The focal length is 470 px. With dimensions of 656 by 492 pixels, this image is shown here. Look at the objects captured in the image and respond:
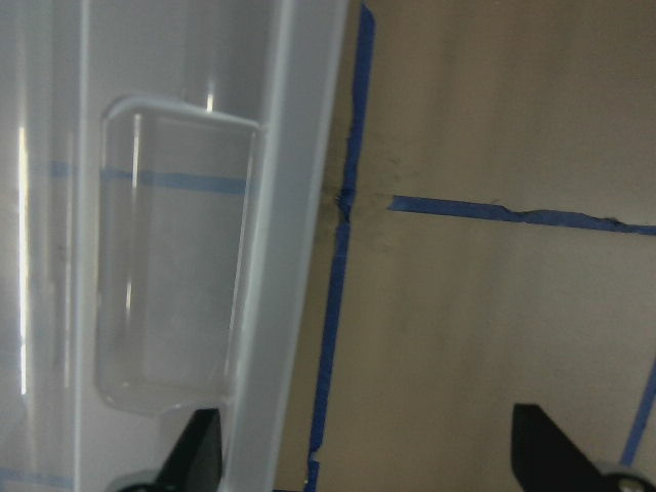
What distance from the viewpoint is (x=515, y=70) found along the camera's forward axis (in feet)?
0.935

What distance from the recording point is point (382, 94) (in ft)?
0.946

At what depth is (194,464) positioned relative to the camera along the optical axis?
11.6 centimetres

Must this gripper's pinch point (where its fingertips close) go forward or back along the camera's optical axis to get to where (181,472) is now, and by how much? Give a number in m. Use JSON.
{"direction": "back", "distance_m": 0.049}

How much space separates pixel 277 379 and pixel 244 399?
0.095 ft

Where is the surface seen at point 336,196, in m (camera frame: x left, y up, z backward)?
(-0.002, 0.030, -0.305)

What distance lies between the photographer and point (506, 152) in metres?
0.298

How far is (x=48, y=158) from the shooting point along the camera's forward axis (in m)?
0.294

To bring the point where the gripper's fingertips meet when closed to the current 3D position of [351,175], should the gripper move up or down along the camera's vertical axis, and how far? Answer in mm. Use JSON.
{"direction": "up", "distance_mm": 103}

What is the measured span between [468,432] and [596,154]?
0.215 m

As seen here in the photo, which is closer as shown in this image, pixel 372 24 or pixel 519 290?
pixel 372 24

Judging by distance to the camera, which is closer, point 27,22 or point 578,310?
point 27,22

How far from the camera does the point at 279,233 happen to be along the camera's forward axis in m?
0.311

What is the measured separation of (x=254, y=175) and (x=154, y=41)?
97 millimetres

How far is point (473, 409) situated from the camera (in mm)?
348

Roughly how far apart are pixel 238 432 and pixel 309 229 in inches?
6.47

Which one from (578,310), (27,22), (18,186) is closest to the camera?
(27,22)

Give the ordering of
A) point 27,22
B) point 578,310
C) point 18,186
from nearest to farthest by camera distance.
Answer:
point 27,22 < point 18,186 < point 578,310

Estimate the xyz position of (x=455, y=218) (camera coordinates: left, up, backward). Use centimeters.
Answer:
(-7.9, 1.6, -30.9)

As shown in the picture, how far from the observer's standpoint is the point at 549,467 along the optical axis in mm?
121

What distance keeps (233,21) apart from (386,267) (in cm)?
17.9

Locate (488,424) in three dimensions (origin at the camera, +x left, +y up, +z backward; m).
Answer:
(-0.115, -0.136, -0.352)

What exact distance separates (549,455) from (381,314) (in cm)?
20.8

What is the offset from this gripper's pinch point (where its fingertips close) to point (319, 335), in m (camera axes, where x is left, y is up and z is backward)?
(0.021, -0.005, -0.171)

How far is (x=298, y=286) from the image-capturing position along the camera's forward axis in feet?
1.053

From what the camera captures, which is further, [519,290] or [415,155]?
[519,290]

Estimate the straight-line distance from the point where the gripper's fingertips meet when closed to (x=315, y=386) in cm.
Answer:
18.9
